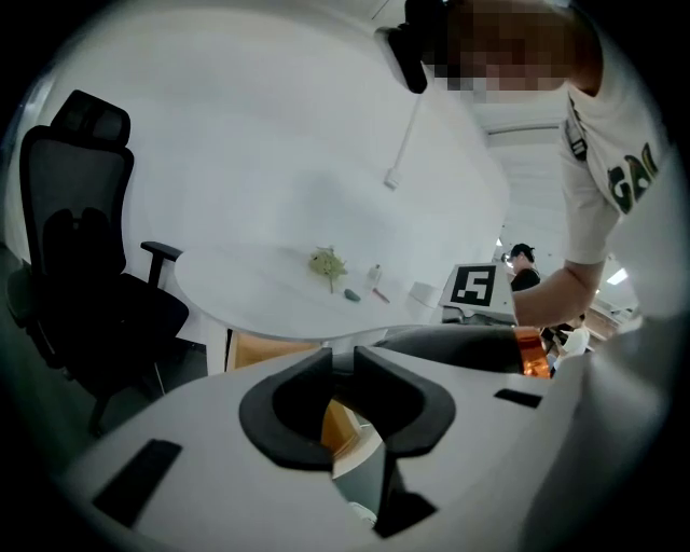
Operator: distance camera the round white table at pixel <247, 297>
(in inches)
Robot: The depth is 10.8 inches.
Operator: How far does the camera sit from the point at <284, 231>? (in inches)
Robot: About 27.6 inches.
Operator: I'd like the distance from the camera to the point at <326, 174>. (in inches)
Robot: The depth is 27.4 inches.
